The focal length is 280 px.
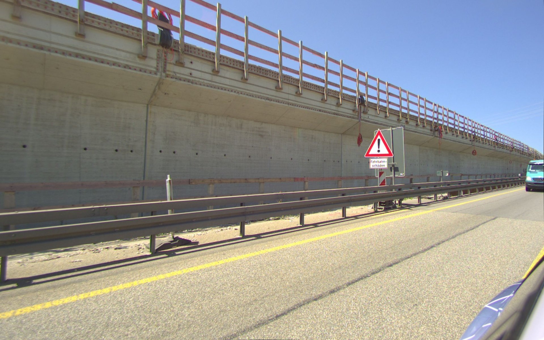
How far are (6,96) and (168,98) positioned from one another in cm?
369

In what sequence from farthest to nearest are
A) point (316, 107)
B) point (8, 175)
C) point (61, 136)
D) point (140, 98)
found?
point (316, 107), point (140, 98), point (61, 136), point (8, 175)

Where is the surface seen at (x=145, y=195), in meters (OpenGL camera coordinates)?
(-3.67, -0.84, -8.42)

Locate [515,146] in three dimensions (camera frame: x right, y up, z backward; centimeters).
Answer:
(3534, 287, -4028)

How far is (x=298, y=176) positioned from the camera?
500 inches

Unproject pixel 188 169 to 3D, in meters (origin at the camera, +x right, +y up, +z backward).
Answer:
(-2.65, -0.09, -9.30)

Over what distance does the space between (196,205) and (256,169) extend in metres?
5.68

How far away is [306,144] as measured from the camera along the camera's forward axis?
515 inches

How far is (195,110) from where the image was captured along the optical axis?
9469 millimetres

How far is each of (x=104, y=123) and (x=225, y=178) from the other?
3.62 meters

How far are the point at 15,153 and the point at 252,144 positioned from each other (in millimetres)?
6950

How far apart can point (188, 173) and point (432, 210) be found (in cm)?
873

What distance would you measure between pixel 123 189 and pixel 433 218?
29.9 ft

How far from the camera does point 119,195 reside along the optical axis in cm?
794

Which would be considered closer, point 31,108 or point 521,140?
point 31,108

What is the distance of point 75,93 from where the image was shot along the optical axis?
7319 millimetres

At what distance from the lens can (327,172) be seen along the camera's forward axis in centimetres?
1402

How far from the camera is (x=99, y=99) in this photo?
7678 mm

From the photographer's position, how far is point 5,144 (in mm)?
6453

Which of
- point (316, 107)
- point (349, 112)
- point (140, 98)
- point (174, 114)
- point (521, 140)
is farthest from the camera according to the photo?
point (521, 140)

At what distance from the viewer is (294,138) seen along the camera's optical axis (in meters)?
12.6

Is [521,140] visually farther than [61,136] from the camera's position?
Yes
